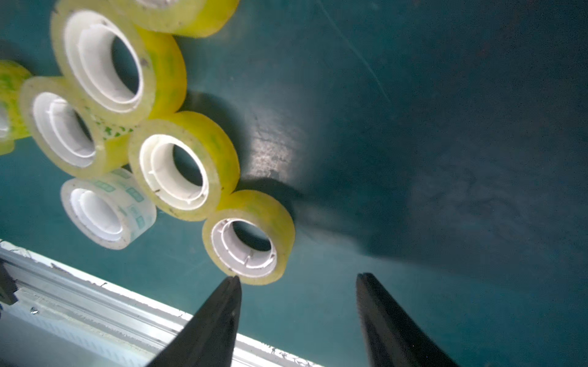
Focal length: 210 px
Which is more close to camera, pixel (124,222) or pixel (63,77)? pixel (63,77)
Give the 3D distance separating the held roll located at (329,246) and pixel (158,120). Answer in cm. not in this picture
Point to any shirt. no shirt in this image
